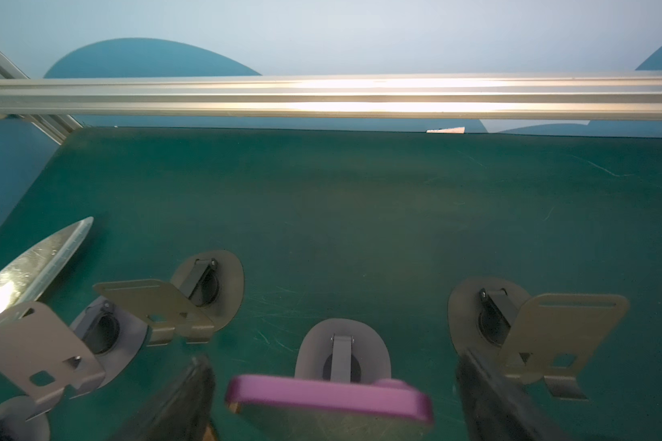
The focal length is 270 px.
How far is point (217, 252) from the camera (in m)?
0.304
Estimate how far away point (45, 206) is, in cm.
36.2
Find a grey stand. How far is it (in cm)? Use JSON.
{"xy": [23, 430], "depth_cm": 23.8}
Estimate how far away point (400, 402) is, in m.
0.084
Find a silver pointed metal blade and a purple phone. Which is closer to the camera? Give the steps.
Silver pointed metal blade: pixel (17, 285), depth ~ 28.3 cm
Purple phone: pixel (340, 417), depth ~ 9.1 cm
Comparison: 9.1 < 28.3
Answer: purple phone
